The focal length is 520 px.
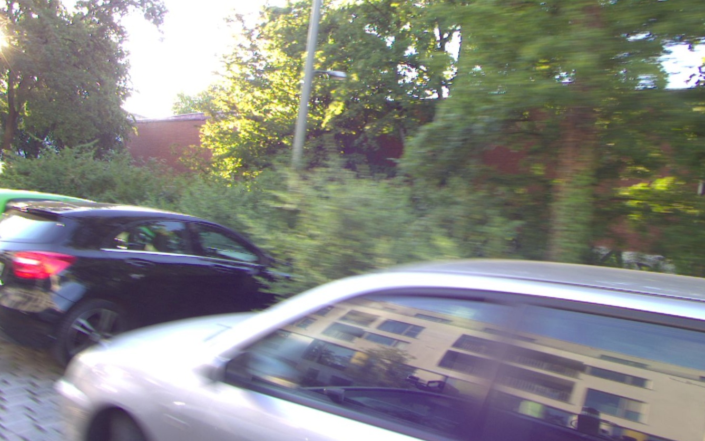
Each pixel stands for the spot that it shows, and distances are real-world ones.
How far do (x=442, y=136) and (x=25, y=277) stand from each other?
4.64 meters

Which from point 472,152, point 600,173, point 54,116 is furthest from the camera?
point 54,116

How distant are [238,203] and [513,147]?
548 cm

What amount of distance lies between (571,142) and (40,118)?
23.0m

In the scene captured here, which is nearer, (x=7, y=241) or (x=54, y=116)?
(x=7, y=241)

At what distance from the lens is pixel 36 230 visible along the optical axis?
4568 millimetres

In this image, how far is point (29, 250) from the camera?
434 cm

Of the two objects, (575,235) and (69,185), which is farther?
(69,185)

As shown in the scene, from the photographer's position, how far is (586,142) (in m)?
5.15

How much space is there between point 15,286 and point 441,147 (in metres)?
4.76

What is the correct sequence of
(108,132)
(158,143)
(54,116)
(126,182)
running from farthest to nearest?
(158,143), (108,132), (54,116), (126,182)

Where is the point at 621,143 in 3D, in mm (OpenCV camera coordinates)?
(2498, -686, 4865)

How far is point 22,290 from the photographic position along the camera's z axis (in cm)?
420

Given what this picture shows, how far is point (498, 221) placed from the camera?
227 inches

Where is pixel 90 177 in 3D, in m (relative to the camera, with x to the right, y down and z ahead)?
(-6.16, -0.96, 12.39)

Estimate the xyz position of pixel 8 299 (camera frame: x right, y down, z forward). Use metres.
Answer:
(-2.76, 0.61, 4.16)

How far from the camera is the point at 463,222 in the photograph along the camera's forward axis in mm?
5724

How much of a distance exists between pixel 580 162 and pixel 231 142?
19.9 metres

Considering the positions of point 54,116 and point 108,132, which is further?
point 108,132

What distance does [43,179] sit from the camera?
12.2 metres

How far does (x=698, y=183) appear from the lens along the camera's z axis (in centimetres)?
834

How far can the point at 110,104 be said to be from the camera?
67.1 ft

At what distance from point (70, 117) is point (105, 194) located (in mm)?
8341
